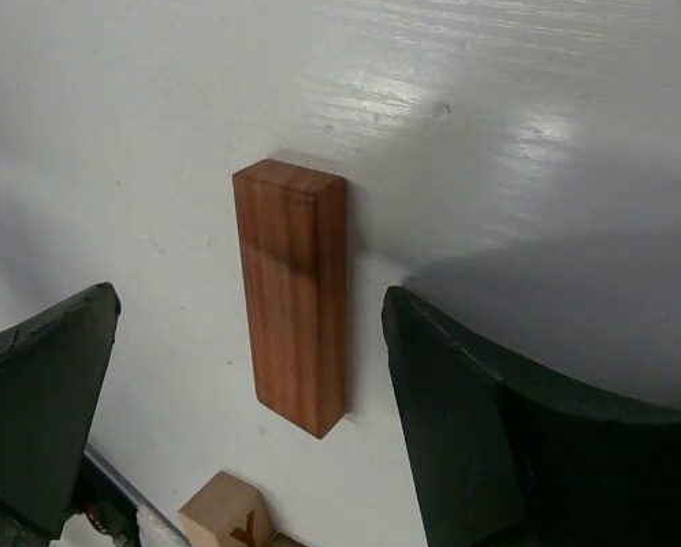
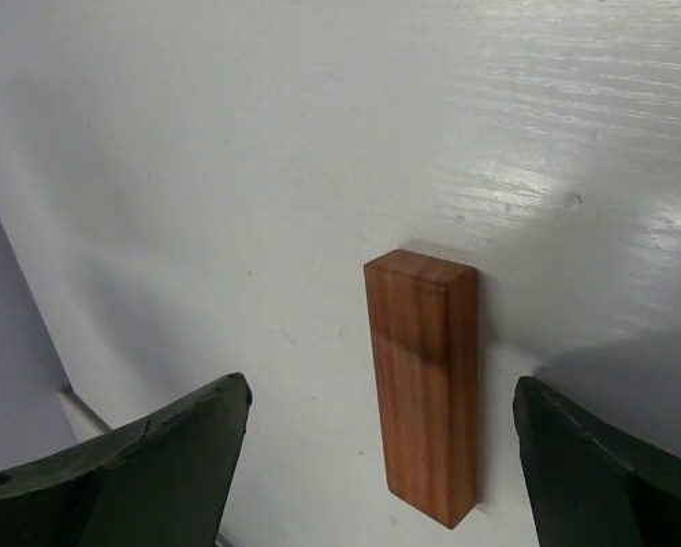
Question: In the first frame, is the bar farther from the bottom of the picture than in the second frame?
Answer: yes

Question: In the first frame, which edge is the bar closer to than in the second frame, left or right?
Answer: left

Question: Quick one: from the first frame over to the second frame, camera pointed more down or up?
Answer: up

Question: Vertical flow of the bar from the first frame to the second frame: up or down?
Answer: down

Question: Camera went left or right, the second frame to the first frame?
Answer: right

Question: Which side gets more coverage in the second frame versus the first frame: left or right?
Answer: left

